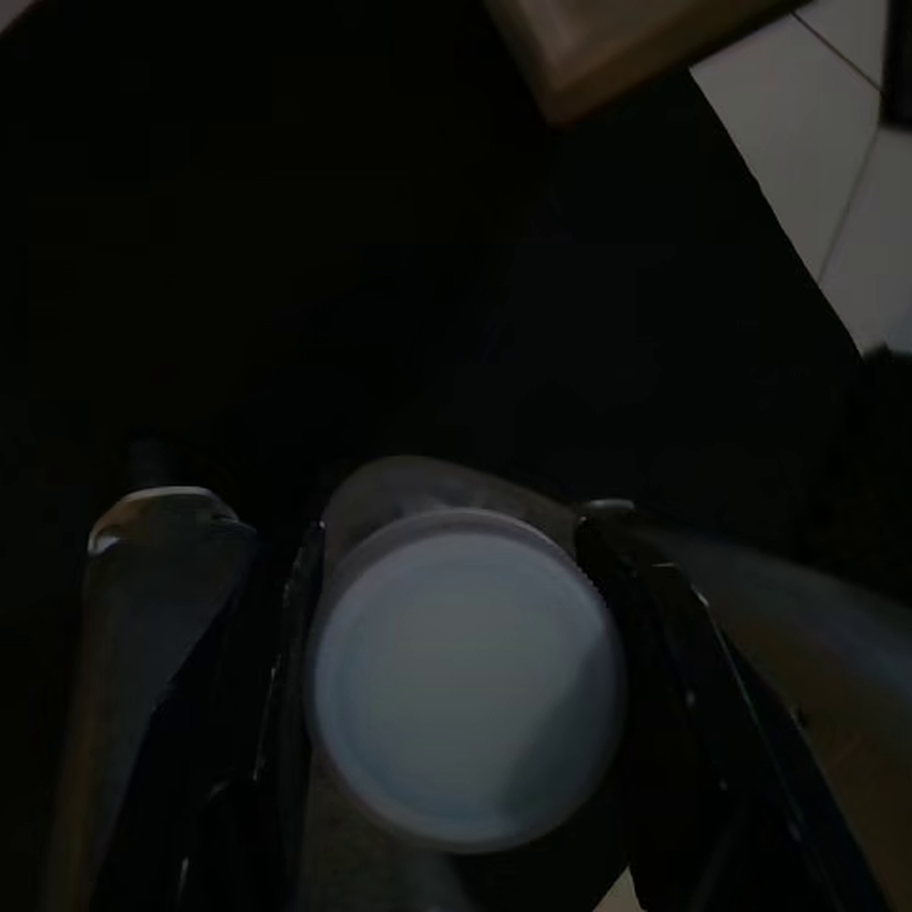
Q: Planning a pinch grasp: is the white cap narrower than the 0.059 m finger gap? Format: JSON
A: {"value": true}
